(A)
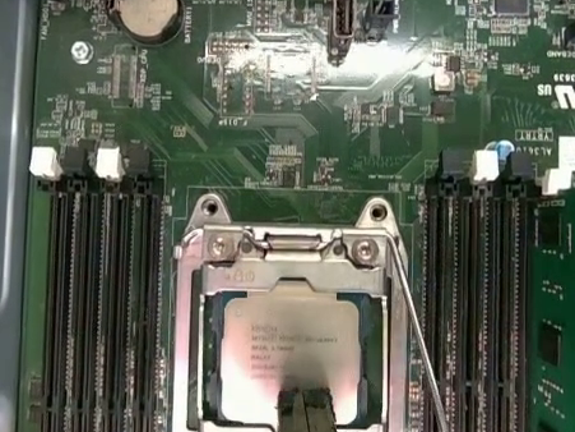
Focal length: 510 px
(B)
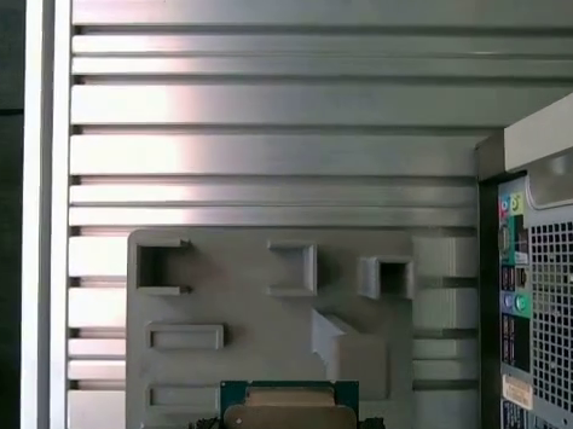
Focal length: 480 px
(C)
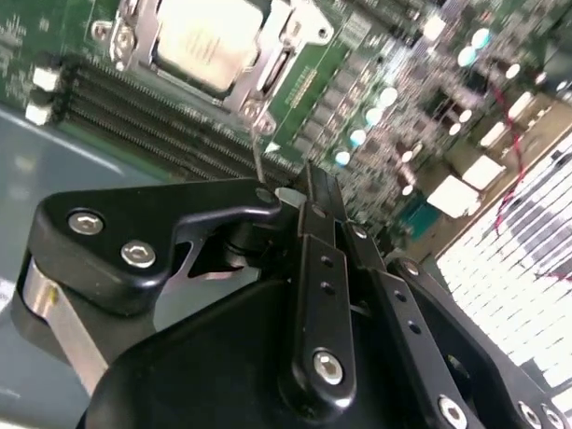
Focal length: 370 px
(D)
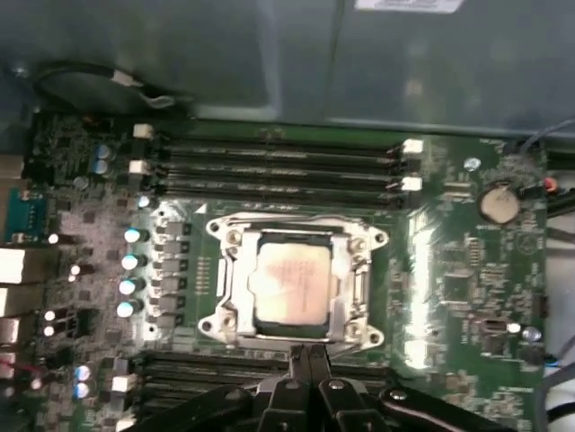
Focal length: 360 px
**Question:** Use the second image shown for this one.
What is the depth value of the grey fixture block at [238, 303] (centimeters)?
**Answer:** About 36.1 centimeters.

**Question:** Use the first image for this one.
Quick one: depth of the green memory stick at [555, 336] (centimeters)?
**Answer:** About 14.8 centimeters.

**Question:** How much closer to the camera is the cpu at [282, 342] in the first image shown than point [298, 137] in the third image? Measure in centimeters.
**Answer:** 4.2 centimeters.

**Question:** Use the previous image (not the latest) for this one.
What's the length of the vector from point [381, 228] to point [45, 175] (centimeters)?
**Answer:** About 19.3 centimeters.

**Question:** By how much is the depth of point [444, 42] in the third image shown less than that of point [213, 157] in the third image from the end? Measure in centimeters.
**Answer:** 19.6 centimeters.

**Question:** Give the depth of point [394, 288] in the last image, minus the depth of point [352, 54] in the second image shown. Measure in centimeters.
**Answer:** -19.0 centimeters.

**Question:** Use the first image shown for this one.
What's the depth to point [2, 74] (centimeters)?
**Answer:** About 15.5 centimeters.

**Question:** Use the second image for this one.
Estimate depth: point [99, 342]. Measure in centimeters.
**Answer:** About 35.9 centimeters.

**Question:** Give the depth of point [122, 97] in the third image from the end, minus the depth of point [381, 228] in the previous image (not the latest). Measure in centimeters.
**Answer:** 13.5 centimeters.

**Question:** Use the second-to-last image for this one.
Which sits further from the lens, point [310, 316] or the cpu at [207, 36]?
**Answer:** The cpu at [207, 36].

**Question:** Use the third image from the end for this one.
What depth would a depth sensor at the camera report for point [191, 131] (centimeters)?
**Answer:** About 37.9 centimeters.

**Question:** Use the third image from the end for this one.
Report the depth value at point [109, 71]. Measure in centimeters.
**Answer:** About 38.0 centimeters.

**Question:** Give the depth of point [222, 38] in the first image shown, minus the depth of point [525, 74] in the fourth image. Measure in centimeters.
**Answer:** 3.0 centimeters.

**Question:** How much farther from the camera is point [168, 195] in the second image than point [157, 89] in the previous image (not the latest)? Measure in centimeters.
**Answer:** 17.8 centimeters.

